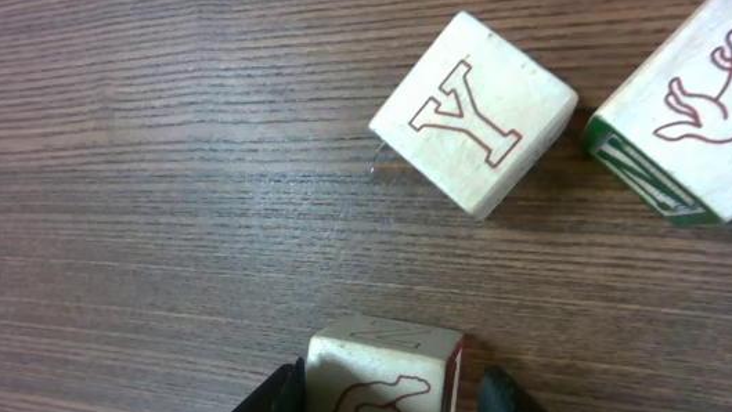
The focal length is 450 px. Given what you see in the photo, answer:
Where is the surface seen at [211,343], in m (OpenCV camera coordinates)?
(-0.048, 0.043, 0.141)

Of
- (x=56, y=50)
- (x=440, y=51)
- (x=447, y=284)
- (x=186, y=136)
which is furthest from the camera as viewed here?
(x=56, y=50)

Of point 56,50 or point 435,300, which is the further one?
point 56,50

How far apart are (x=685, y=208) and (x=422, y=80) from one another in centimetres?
5.7

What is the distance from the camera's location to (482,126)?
0.286 feet

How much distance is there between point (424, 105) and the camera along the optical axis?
0.092 m

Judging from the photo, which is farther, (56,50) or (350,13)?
(56,50)

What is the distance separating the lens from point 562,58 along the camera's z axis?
0.111 metres

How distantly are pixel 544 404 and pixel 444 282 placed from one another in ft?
0.127

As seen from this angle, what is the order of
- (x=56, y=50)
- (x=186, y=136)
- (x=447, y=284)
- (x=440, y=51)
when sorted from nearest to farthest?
(x=440, y=51) < (x=447, y=284) < (x=186, y=136) < (x=56, y=50)

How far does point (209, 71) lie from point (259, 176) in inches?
1.56

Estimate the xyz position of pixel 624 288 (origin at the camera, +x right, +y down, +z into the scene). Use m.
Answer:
(0.062, 0.020, 0.103)

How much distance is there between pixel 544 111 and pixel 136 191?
0.133 meters

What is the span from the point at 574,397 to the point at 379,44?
106mm

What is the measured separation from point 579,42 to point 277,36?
0.284 feet

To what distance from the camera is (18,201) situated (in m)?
0.174

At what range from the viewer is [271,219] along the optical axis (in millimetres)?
137

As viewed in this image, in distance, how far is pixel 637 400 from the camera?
100mm

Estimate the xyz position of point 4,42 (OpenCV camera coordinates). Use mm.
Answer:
(-139, -63, 182)

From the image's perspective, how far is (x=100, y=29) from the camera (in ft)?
0.544

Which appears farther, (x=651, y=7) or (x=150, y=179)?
(x=150, y=179)

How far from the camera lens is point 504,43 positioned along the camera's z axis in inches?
3.42

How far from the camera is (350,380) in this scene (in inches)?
3.57
